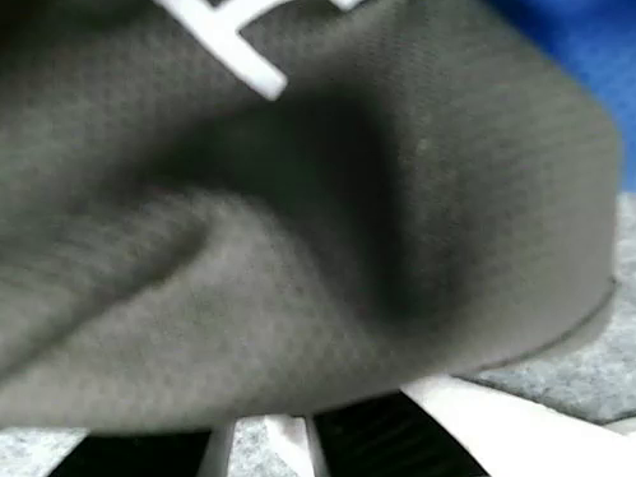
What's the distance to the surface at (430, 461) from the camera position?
0.085 m
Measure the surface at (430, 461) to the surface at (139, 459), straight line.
0.042 m
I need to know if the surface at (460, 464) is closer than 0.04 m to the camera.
Nope
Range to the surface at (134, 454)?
0.085 m
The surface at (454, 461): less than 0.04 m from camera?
Nope
